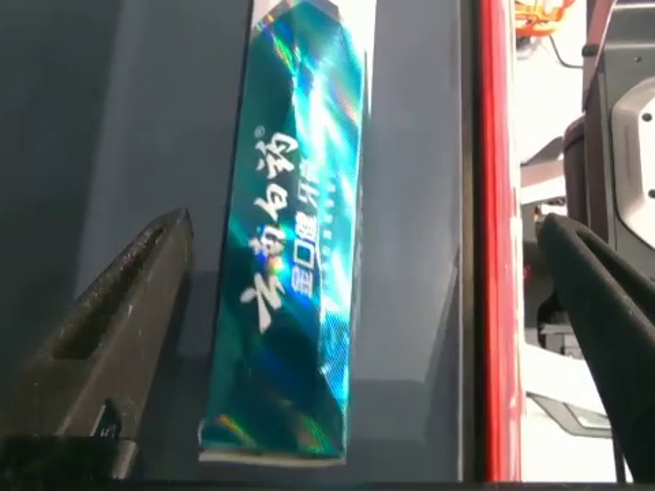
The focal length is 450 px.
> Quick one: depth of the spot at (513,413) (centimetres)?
Depth: 15.2 cm.
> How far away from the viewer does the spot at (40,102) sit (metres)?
The spot at (40,102) sits about 0.174 m away.
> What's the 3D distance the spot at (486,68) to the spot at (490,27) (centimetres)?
Close to 1.7 cm.
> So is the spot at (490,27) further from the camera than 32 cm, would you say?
no
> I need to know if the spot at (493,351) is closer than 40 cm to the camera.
yes
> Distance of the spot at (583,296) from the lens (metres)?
0.104 m.
